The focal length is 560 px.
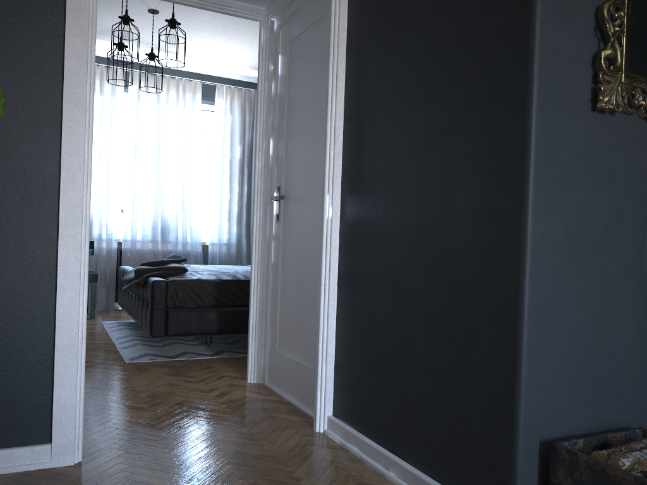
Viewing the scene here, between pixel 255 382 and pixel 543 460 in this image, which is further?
pixel 255 382

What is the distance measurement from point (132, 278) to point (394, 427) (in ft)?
9.29

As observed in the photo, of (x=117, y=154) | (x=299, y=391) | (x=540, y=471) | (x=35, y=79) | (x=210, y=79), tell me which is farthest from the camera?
(x=210, y=79)

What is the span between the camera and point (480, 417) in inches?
65.6

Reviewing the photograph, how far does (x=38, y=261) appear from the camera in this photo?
6.63ft

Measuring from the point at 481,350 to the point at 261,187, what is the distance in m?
2.00

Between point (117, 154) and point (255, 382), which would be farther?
point (117, 154)

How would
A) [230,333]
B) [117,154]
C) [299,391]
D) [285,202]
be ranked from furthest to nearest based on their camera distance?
[117,154], [230,333], [285,202], [299,391]

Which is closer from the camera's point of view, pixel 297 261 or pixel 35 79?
pixel 35 79

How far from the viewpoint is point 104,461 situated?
82.3 inches

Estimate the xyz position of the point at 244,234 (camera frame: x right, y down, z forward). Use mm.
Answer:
(-998, -214, 7107)

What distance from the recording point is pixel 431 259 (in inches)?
74.9

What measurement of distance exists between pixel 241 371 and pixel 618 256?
2555mm

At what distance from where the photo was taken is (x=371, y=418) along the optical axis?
2216 millimetres

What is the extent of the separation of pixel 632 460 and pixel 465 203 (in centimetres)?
83

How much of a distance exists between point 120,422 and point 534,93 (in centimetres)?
218

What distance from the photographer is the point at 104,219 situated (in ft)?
20.9

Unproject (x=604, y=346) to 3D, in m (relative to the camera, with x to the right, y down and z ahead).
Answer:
(0.84, 0.28, 1.67)

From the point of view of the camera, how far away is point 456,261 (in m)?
1.79

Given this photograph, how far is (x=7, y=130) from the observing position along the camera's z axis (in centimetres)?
197

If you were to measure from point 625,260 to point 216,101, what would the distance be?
5965mm

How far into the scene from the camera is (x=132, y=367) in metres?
3.66

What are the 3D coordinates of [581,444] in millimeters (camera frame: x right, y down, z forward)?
(718, 539, 1559)
